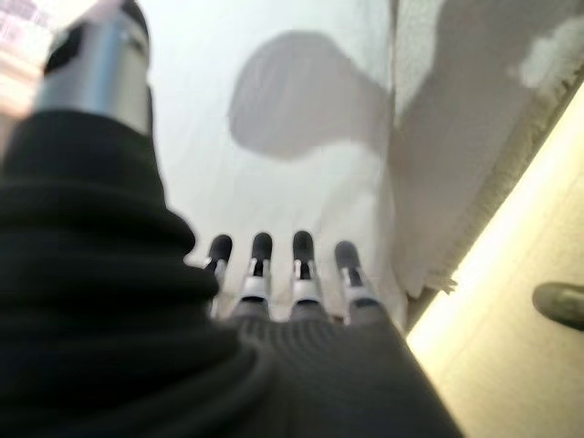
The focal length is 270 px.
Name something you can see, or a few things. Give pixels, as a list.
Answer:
- white cloth (302, 163)

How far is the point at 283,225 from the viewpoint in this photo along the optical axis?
0.34 metres

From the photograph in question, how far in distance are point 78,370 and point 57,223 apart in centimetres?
2.5

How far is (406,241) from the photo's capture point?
0.33 meters

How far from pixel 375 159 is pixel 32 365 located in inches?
12.38

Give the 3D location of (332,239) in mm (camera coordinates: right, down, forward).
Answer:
(76, 22, 318)

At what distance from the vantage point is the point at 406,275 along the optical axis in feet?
1.13

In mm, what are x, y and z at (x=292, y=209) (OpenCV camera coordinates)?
(30, -14, 330)

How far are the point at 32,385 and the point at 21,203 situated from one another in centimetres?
2.9

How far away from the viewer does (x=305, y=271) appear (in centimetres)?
13.6

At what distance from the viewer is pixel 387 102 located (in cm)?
29.5

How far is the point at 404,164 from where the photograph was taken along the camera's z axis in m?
0.31

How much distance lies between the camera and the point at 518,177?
33.2 centimetres

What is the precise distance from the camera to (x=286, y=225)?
1.092 ft

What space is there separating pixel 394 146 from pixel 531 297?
42.8cm
